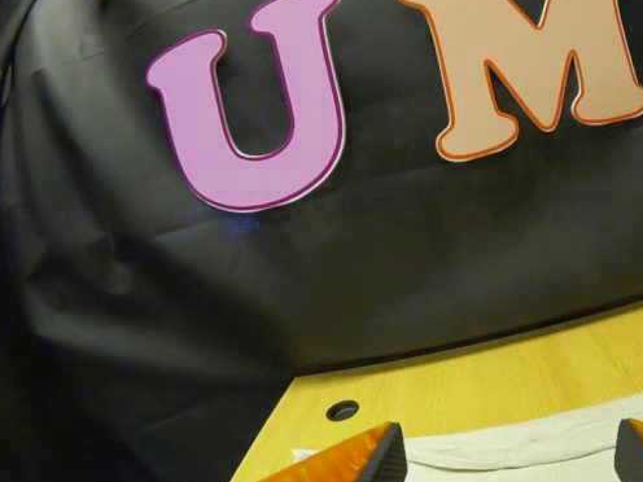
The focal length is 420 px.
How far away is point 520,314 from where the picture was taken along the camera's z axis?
0.55 m

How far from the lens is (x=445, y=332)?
594mm

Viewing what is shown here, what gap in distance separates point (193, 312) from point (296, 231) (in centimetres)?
24.4

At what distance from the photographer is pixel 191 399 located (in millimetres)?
707

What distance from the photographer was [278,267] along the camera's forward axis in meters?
0.61

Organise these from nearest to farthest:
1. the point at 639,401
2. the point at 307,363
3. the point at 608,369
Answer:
the point at 639,401, the point at 608,369, the point at 307,363

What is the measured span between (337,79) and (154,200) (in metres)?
0.33

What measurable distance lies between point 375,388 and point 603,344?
0.34 metres

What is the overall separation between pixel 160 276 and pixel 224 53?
0.38 metres

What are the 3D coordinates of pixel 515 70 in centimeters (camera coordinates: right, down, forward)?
(22.8, -25.7, 45.4)

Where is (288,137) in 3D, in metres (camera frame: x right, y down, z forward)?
(-0.051, -0.148, 0.535)

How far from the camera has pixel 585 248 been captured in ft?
1.63

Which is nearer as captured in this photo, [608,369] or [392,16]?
[608,369]

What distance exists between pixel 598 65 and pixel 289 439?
2.384 feet

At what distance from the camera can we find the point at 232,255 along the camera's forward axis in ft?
2.01

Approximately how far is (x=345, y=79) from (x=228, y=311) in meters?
0.42

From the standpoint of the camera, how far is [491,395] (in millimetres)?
454

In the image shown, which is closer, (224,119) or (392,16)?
(392,16)

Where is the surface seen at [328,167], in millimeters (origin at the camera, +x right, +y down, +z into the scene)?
(5, -106, 537)

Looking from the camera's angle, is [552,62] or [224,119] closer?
[552,62]

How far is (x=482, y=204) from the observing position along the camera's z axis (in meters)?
0.52

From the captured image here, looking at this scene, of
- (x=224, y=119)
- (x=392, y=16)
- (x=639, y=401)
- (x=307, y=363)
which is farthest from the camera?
(x=307, y=363)

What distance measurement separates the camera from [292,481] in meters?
0.10
